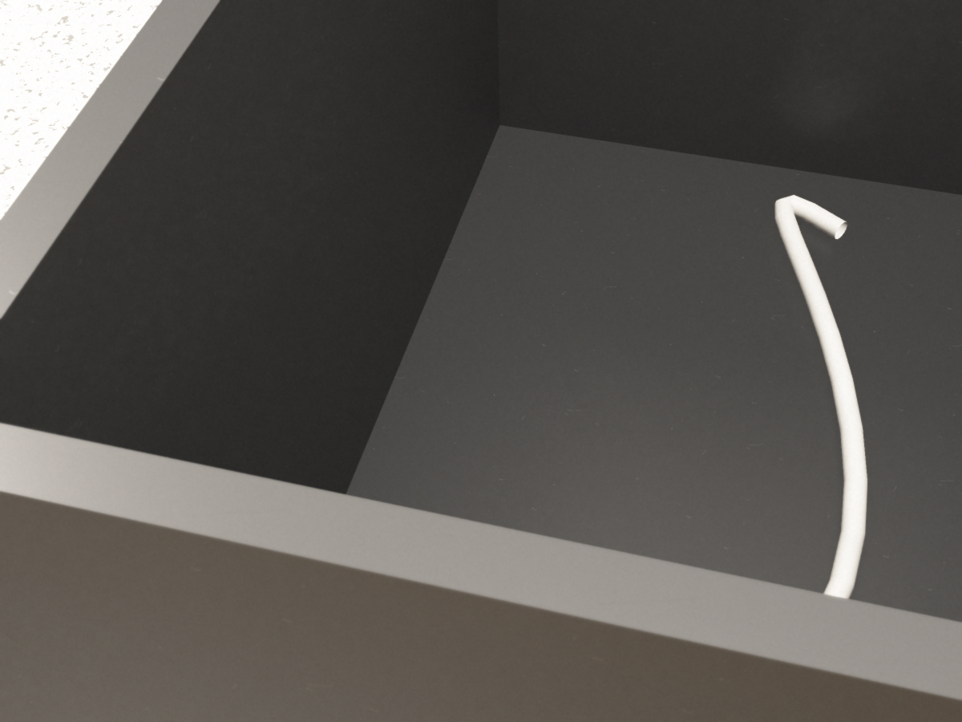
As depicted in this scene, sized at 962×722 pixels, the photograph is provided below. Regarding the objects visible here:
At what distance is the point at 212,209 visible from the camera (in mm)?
263

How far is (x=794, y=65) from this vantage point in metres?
0.443

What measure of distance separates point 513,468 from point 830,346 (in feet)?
0.325

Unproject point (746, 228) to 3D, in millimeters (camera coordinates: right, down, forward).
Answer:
(84, -42, 453)

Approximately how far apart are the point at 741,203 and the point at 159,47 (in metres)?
0.260

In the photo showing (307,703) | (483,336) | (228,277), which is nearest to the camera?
(307,703)

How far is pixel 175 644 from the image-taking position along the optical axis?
0.640 feet

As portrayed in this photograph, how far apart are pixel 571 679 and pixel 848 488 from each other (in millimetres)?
220

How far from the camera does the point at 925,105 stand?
441 mm

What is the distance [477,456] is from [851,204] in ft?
0.515

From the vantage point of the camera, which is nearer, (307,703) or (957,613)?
(307,703)

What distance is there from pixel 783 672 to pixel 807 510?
224mm

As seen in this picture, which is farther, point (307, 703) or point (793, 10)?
point (793, 10)

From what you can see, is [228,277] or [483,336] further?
[483,336]

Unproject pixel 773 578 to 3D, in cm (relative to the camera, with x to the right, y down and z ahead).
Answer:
(7.4, 5.5, 36.4)

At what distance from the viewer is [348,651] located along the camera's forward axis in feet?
0.603

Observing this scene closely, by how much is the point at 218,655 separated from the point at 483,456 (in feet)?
0.665

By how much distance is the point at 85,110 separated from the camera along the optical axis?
0.753 feet

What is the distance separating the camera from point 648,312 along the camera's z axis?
0.429 meters

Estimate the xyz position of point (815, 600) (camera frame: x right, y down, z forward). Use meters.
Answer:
(0.038, 0.027, 0.164)

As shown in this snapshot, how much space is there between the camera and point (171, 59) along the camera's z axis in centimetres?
23.8

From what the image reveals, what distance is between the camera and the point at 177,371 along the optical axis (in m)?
0.261

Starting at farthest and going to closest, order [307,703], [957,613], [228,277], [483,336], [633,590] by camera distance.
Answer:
[483,336] → [957,613] → [228,277] → [307,703] → [633,590]
